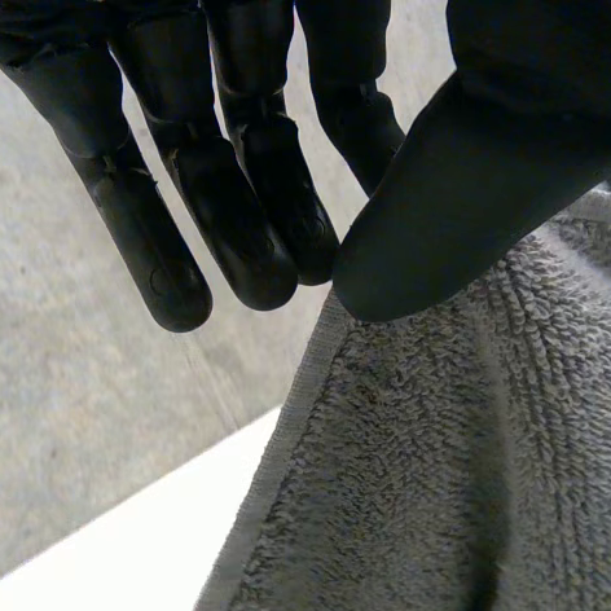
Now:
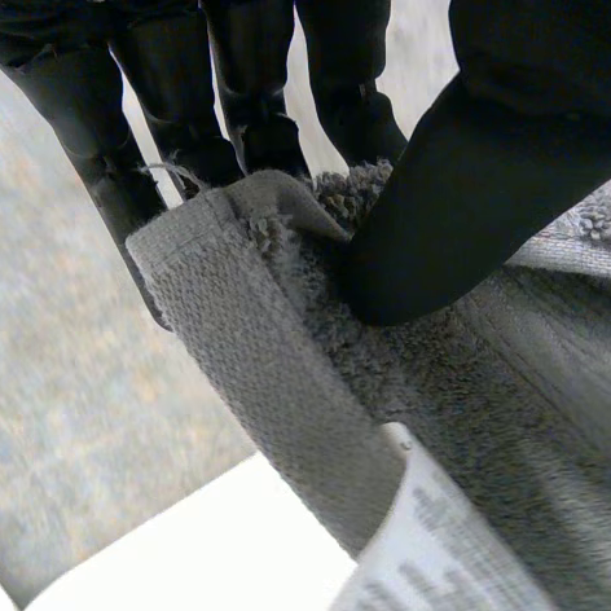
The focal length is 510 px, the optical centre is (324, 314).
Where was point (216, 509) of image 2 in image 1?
[5, 594]
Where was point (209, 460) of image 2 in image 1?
[11, 537]
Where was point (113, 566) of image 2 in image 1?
out of view
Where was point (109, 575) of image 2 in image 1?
out of view
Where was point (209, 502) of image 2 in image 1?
[1, 586]
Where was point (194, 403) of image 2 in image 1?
out of view
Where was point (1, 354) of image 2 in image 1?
out of view
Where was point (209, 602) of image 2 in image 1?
out of view
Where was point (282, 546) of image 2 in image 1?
out of view
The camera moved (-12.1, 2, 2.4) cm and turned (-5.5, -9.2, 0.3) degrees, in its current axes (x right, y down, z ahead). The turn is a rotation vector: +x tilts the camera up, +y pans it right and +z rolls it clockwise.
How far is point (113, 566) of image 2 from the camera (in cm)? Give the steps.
Match in image 1: out of view, so can't triangulate
Depth ≈ 57.9 cm
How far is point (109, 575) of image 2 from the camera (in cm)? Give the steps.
Match in image 1: out of view, so can't triangulate
Depth ≈ 56.6 cm
